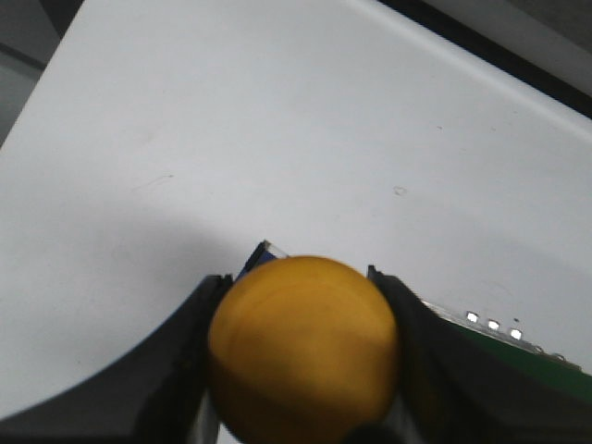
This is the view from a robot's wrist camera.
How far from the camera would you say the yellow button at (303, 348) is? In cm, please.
9 centimetres.
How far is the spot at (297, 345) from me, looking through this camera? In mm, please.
90 millimetres.
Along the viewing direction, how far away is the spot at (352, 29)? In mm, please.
322 millimetres.
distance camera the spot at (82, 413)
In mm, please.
62 millimetres.
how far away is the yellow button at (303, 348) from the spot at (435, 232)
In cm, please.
25 centimetres.
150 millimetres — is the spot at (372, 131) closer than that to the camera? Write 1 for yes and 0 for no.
0
